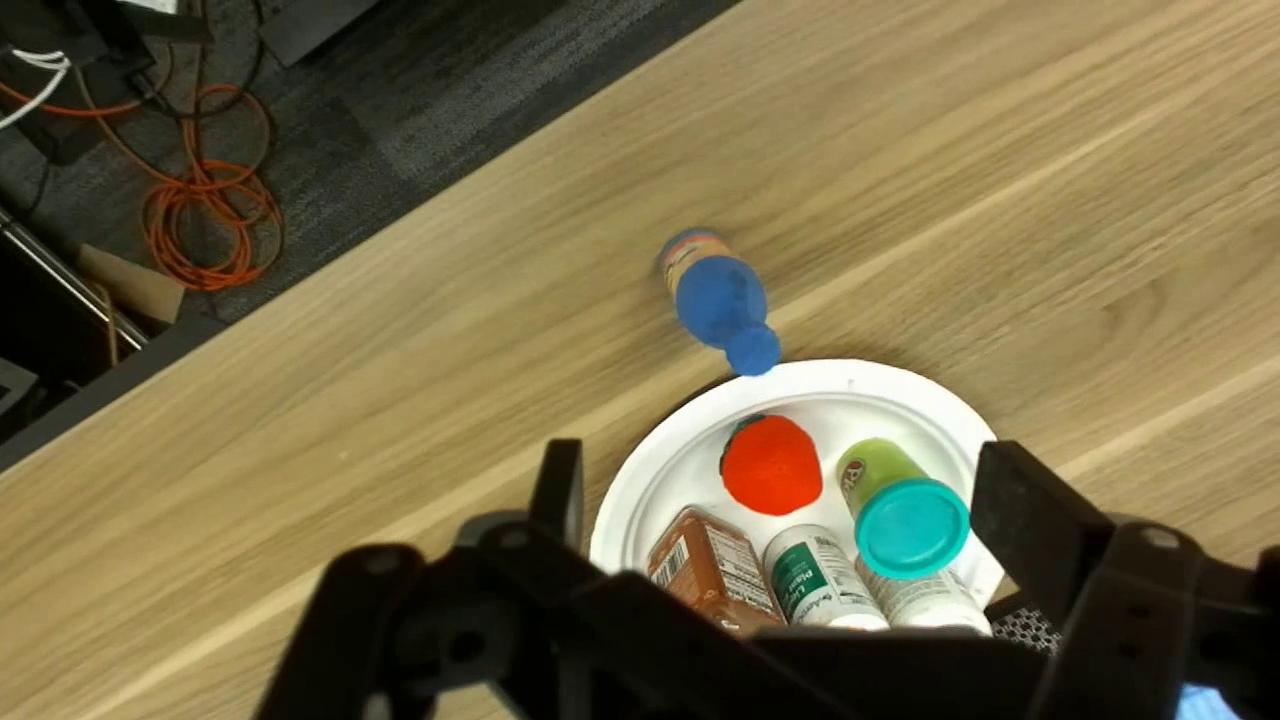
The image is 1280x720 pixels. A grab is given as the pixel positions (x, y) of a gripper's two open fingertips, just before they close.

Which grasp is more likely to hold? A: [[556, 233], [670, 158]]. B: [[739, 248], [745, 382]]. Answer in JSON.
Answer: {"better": "B", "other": "misses"}

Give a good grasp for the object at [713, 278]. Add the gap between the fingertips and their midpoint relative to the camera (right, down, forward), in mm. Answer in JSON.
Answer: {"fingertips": [[670, 344], [777, 277]], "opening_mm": 43, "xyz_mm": [27, -18, 252]}

